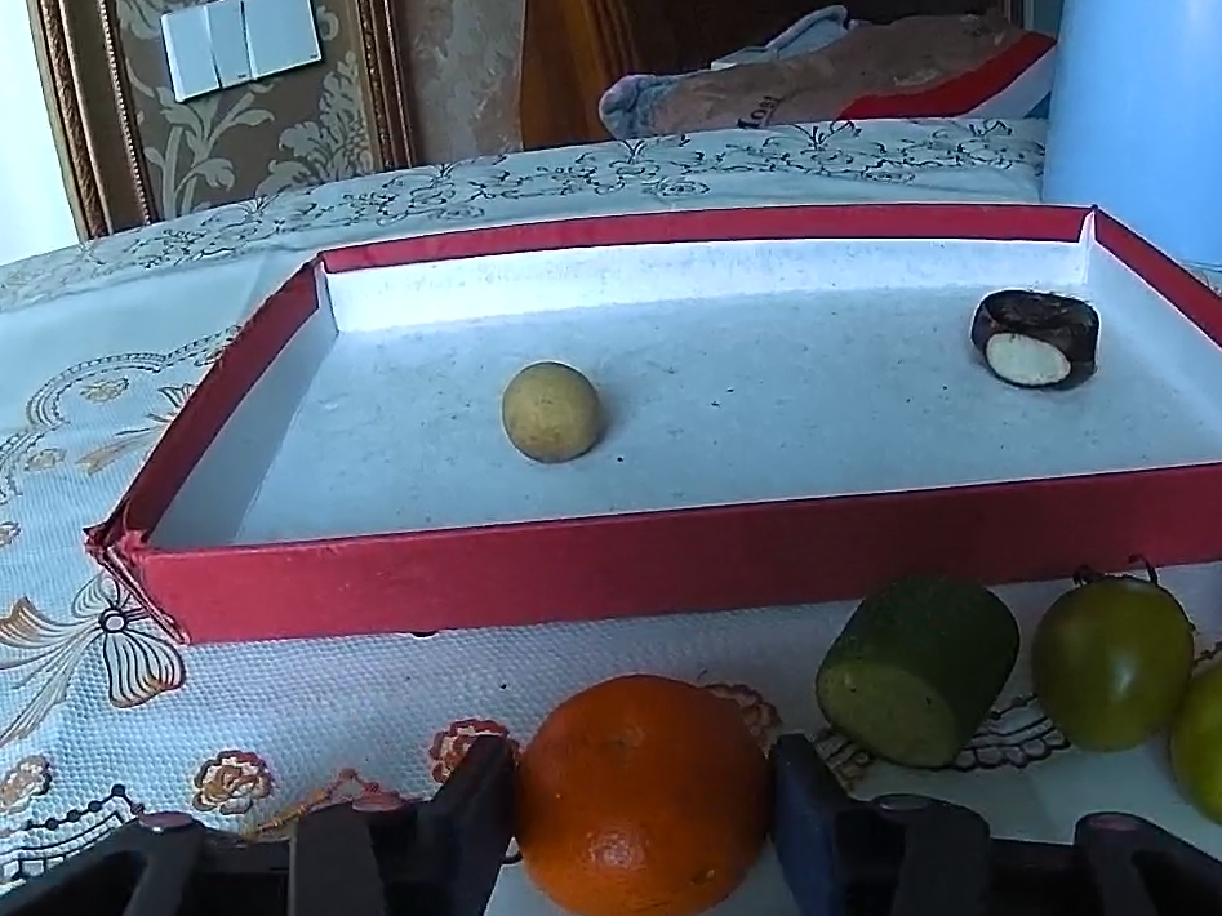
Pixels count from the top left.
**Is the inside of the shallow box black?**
No, its inside is white.

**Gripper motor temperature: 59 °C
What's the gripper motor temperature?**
59 °C

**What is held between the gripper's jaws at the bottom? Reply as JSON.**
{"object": "orange citrus fruit"}

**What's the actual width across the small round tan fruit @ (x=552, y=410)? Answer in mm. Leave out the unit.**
29

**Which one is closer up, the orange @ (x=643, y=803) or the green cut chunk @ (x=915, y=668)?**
orange

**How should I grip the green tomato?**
Gently, to avoid bruising it.

